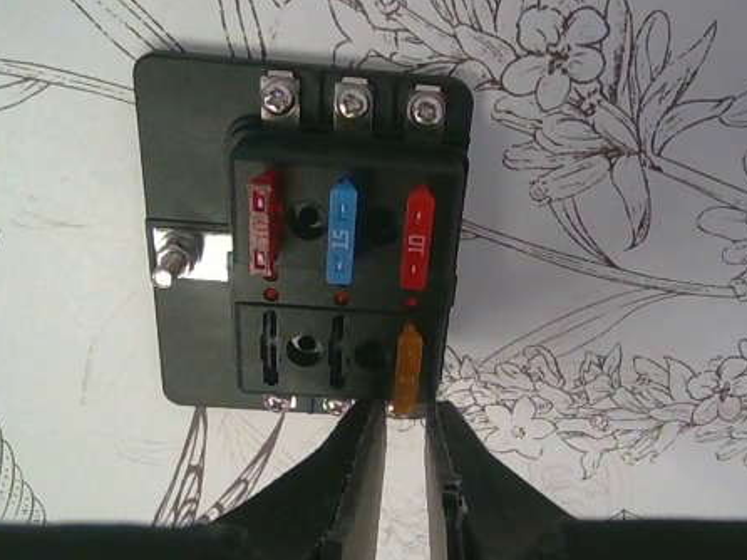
Judging by the image, how wide do you think the fuse box at (305, 185) is?
Answer: 0.070 metres
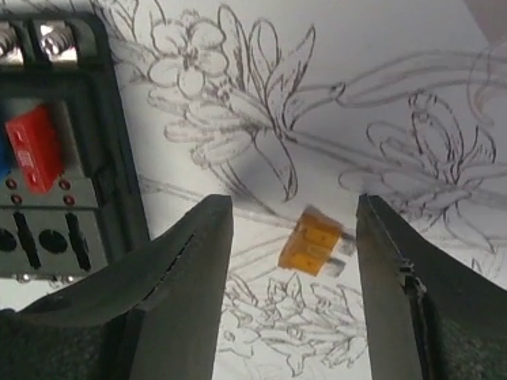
Judging by the image, how wide do you think the red fuse at (31, 133) is?
Answer: 0.010 metres
